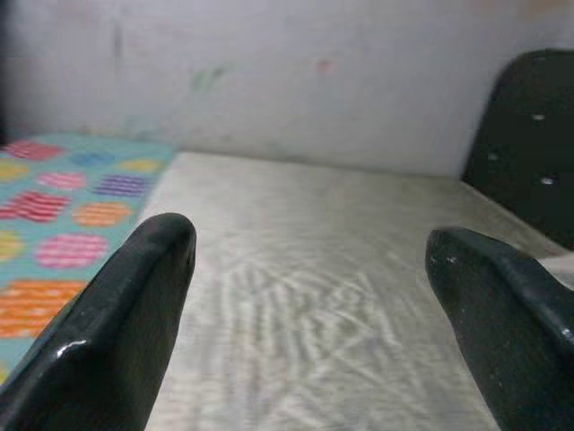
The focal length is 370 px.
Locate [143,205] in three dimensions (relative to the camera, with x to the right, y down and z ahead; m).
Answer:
(-0.379, -0.023, 0.935)

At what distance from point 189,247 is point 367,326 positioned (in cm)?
61.6

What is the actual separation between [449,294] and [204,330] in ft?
1.832

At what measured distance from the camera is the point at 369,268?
2.734ft

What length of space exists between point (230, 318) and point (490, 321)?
1.946 feet

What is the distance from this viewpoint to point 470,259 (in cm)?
8.1

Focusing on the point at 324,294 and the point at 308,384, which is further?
the point at 324,294

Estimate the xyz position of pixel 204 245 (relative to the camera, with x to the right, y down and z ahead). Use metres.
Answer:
(-0.192, 0.070, 0.813)

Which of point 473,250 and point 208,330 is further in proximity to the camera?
point 208,330

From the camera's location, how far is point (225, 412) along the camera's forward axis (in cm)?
47.2

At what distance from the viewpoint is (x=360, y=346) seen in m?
0.612

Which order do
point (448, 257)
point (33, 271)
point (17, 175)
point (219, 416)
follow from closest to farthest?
1. point (448, 257)
2. point (219, 416)
3. point (33, 271)
4. point (17, 175)

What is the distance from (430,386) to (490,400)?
562mm

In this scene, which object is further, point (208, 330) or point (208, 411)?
point (208, 330)

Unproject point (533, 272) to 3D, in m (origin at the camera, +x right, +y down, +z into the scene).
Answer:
(0.046, 0.011, 0.069)

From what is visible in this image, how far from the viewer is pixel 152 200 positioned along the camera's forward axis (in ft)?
3.153

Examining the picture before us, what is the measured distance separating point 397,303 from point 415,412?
0.806 ft

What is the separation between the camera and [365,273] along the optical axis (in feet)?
2.661

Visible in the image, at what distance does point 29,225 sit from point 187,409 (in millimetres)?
579

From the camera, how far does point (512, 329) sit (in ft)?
0.219

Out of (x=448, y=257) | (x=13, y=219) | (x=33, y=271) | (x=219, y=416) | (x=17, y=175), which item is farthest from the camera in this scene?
(x=17, y=175)

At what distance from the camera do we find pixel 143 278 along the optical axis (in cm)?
6.8

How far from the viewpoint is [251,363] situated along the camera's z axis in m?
0.547
